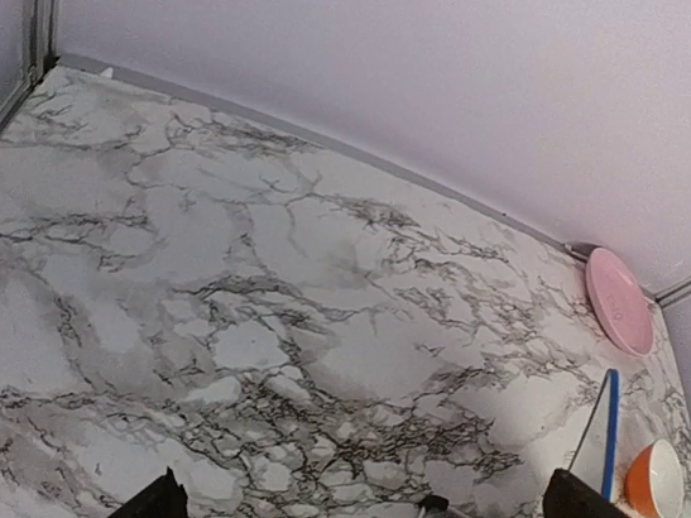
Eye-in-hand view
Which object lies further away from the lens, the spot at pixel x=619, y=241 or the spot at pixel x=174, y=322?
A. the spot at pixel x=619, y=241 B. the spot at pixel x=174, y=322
A.
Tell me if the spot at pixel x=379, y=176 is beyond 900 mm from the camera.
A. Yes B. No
B.
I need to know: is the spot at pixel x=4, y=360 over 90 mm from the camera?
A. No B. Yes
B.
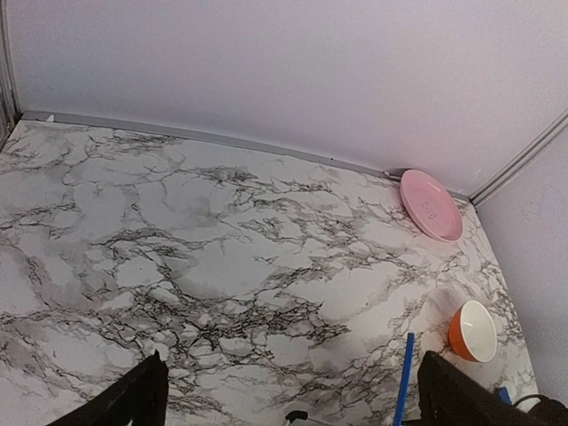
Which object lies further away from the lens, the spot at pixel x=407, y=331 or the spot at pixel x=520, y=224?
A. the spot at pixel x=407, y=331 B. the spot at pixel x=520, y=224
B.
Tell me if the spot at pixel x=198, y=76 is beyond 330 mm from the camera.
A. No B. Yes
B.
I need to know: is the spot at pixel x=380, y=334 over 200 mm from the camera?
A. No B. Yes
B.
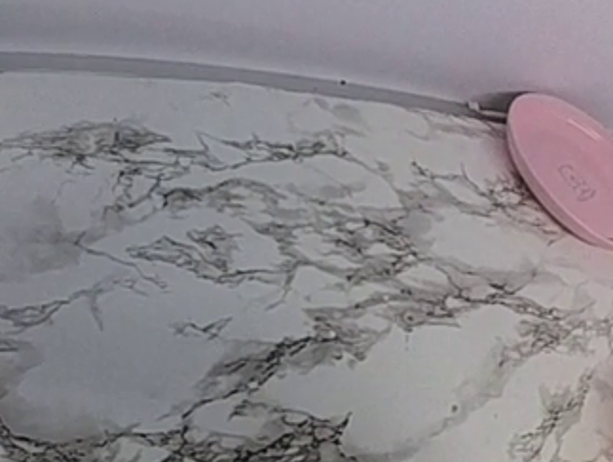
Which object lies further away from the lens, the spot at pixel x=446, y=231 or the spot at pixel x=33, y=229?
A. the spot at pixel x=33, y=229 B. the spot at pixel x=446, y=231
B.
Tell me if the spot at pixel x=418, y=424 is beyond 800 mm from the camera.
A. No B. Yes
A.
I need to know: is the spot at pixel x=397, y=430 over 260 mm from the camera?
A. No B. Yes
B.
